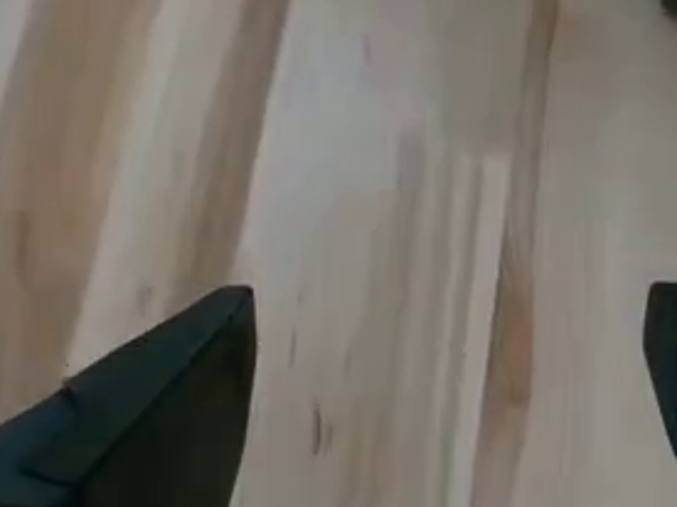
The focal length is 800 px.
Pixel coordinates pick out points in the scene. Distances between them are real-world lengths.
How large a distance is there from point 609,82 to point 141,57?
6.68 inches

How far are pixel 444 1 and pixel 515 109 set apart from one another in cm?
4.9

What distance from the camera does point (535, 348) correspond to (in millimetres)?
268

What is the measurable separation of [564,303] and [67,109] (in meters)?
0.182

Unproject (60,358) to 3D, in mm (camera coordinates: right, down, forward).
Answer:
(-87, 32, 259)

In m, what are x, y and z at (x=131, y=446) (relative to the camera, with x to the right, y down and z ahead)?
(-0.017, 0.016, 0.068)

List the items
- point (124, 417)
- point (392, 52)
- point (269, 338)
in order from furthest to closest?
1. point (392, 52)
2. point (269, 338)
3. point (124, 417)

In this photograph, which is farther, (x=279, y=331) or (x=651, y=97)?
(x=651, y=97)

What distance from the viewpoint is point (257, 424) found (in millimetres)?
259

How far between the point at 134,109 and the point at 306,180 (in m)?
0.064

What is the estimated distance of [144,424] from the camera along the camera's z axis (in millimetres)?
70

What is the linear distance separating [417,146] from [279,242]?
59 millimetres

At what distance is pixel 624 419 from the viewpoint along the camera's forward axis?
0.869ft

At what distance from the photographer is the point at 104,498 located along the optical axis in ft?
0.209

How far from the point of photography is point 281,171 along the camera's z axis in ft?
0.899

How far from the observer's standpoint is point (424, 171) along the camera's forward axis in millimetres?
277

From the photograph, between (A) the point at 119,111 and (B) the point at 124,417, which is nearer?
(B) the point at 124,417

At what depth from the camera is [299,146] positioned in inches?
10.87

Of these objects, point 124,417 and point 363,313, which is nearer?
point 124,417

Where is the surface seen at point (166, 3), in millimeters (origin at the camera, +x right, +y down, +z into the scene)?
(-61, -90, 283)

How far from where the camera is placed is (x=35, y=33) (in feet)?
0.912

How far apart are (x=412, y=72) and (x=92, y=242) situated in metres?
0.124

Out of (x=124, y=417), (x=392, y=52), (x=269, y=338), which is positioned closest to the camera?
(x=124, y=417)
